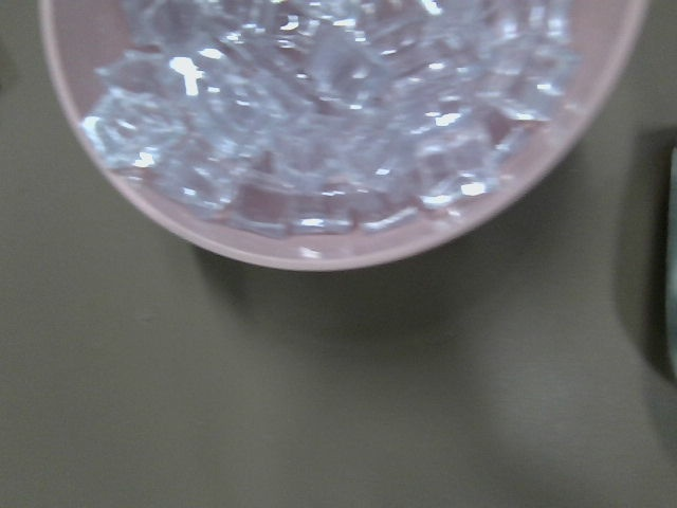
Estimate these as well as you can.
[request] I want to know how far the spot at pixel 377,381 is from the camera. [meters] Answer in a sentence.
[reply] It's about 0.252 meters away.
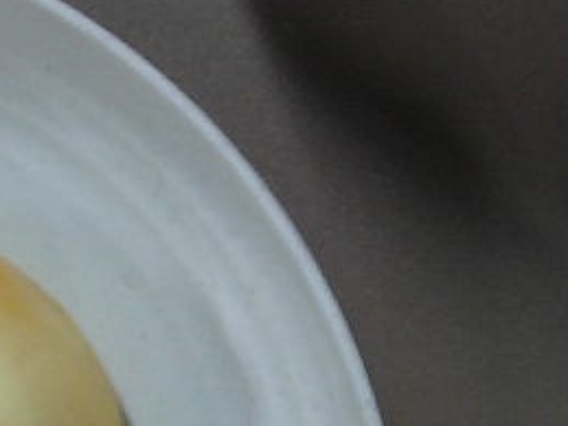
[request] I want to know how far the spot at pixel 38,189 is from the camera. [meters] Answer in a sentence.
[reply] It's about 0.148 meters away.
